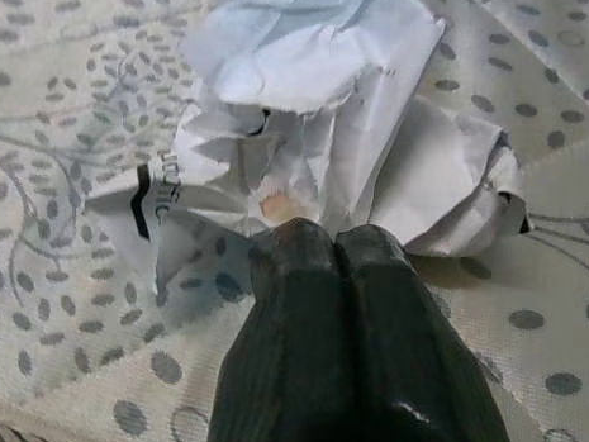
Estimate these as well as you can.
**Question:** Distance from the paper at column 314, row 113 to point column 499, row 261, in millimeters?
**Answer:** Straight line: 60 mm.

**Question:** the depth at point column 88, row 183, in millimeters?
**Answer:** That's 126 mm.

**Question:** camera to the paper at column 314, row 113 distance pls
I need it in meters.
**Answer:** The camera is 0.11 m from the paper at column 314, row 113.

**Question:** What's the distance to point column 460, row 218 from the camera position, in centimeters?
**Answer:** I'd estimate 12 cm.

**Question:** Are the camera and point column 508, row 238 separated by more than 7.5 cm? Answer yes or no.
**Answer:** Yes

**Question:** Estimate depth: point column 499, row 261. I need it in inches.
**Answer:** Maybe 5 in.

